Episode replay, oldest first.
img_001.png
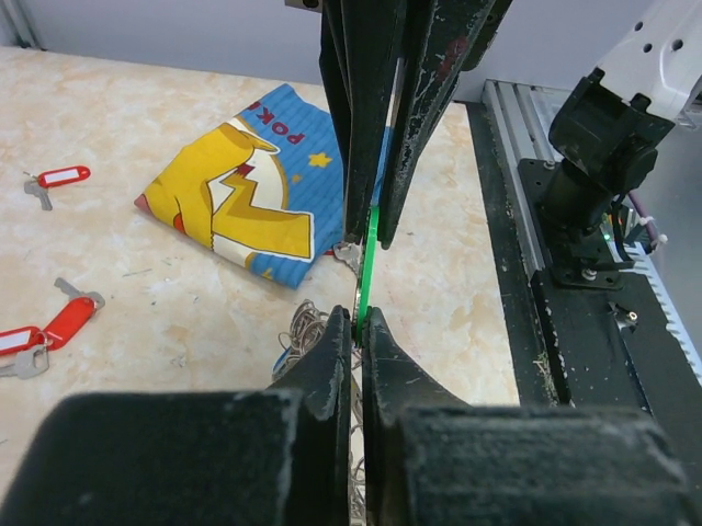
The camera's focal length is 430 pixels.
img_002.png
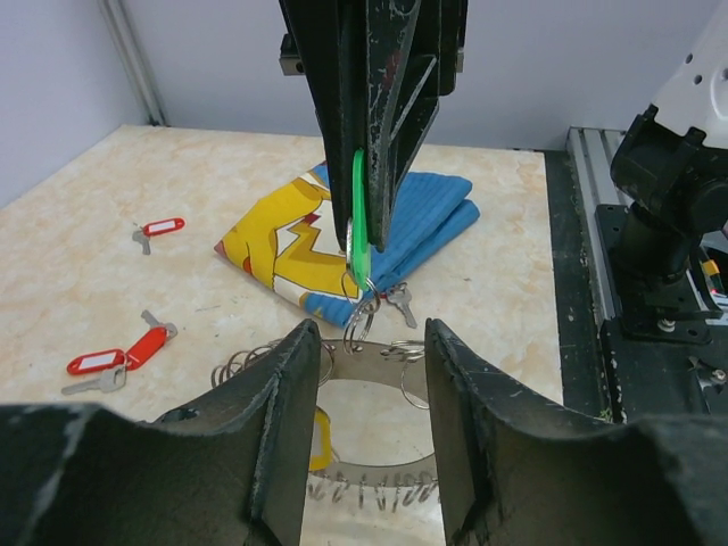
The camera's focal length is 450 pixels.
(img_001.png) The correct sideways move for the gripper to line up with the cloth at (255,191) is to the left.
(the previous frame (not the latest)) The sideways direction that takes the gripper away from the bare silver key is right.
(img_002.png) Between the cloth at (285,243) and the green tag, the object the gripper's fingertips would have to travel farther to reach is the cloth.
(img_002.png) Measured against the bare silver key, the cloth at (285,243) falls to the right in the image.
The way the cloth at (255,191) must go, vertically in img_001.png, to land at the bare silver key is down.
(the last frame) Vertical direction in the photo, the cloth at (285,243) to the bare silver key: down.
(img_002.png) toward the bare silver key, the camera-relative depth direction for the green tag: farther
